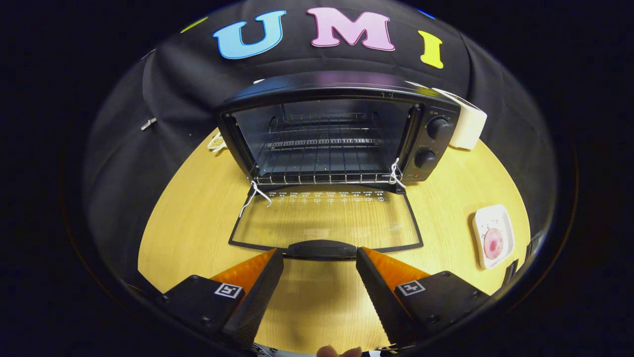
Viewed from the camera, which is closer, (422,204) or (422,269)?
(422,269)

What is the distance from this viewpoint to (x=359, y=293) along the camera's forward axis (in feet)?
0.56

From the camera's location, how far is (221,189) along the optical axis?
0.33 m

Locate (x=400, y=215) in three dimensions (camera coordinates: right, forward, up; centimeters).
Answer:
(13.1, 24.2, -5.8)

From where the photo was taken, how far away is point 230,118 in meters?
0.18

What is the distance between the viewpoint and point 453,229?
0.20 metres

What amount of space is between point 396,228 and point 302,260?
0.15 metres

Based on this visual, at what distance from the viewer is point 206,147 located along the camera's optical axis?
474 millimetres

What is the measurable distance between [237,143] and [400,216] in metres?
0.29

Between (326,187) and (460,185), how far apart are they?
300mm

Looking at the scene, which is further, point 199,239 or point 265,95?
point 199,239

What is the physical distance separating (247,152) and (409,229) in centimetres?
29.4

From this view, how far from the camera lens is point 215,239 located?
0.25 m

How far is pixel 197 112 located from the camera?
556 mm

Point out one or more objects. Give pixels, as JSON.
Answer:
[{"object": "wire rack", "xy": [322, 170]}, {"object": "white square plate", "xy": [491, 214]}, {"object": "food", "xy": [493, 242]}, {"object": "white box", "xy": [467, 124]}, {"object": "door handle", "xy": [322, 248]}, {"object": "oven", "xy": [337, 131]}]

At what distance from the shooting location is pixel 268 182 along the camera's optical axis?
255 millimetres

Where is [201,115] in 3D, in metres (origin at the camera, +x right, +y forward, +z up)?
(-0.611, 0.582, 0.404)

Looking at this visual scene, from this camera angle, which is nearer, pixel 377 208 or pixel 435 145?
pixel 435 145
